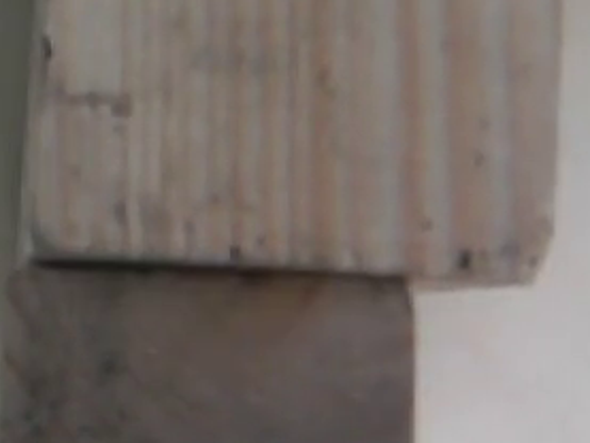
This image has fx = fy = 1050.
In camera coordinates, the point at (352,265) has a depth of 9.5 centimetres.
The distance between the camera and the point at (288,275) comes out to 9.5 centimetres.
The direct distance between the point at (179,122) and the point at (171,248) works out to 1.1 centimetres.
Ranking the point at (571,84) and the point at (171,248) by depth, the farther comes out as the point at (571,84).
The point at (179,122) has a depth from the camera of 9.1 centimetres.
